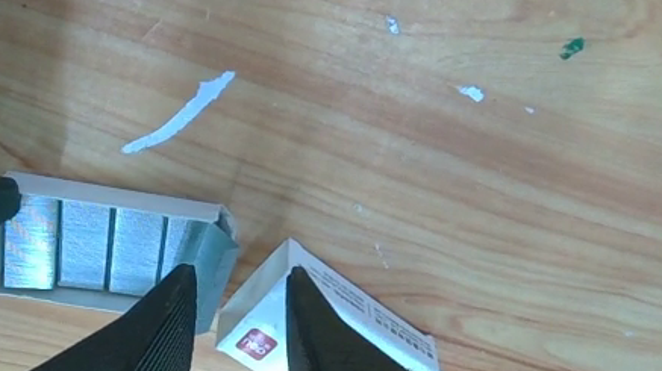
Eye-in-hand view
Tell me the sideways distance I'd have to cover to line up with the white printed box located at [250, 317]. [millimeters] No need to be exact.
Right 2 mm

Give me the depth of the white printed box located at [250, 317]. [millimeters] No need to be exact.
Around 165 mm

